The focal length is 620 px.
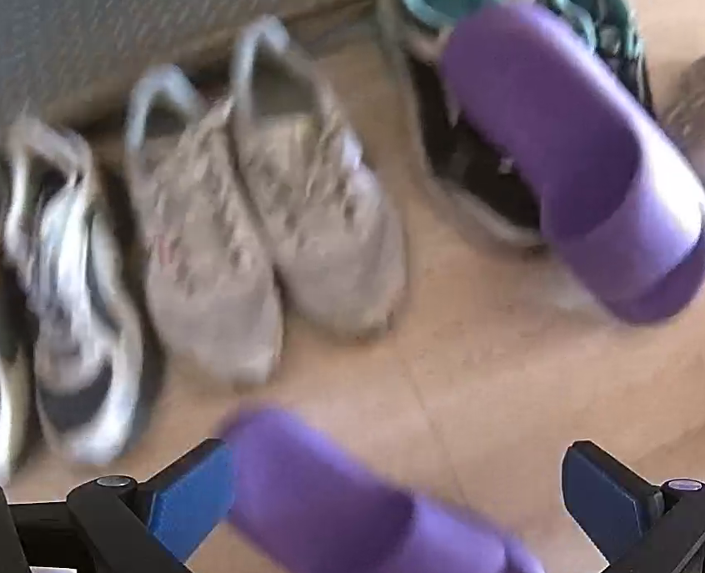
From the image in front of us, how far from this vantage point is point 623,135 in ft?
1.201

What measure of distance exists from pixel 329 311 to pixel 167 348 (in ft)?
0.440

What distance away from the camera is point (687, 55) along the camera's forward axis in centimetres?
52.9

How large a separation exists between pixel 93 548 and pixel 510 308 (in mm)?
416

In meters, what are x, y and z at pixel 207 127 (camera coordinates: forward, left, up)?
(0.431, 0.104, 0.113)

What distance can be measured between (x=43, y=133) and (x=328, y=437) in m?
0.314

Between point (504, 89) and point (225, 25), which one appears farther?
point (225, 25)

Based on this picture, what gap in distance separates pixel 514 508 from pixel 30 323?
1.269ft

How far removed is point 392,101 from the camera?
1.701 ft

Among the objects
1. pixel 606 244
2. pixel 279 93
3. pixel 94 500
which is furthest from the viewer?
pixel 279 93

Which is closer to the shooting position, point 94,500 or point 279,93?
point 94,500

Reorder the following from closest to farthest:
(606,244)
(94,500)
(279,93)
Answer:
(94,500)
(606,244)
(279,93)

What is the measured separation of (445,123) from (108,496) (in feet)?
1.297

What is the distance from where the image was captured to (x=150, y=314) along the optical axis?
45.1cm

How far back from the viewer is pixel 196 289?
0.441m

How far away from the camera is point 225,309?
1.433 feet

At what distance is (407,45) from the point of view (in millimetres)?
443

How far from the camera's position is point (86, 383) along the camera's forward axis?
0.411 metres

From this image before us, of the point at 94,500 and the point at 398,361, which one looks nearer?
the point at 94,500

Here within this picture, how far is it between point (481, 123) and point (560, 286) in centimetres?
14.1

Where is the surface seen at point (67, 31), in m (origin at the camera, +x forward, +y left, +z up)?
(0.515, 0.270, 0.240)

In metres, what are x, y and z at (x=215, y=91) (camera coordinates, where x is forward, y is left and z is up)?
(0.499, 0.115, 0.162)

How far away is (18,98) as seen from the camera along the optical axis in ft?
1.635
